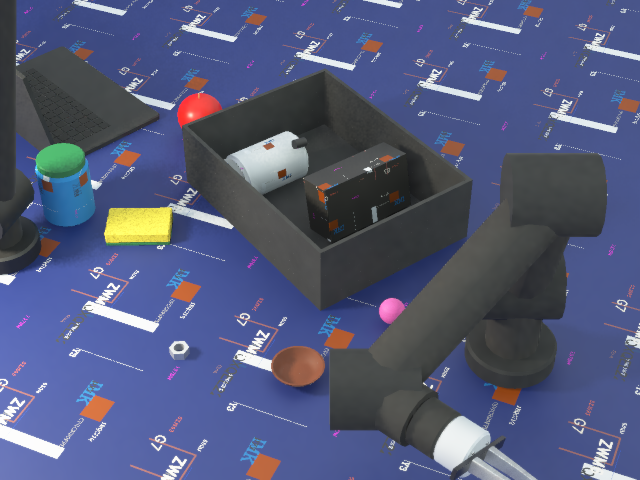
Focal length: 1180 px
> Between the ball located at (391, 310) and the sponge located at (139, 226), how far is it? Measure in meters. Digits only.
0.45
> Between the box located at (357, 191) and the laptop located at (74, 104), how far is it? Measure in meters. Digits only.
0.64
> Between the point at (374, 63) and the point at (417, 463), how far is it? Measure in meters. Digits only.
1.00
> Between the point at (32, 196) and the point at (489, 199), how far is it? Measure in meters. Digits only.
0.77
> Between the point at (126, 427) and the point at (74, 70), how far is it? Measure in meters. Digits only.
0.92
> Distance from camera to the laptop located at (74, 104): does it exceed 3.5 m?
No.
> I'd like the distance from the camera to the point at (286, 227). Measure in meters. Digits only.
1.82
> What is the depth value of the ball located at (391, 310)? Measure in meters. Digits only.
1.79
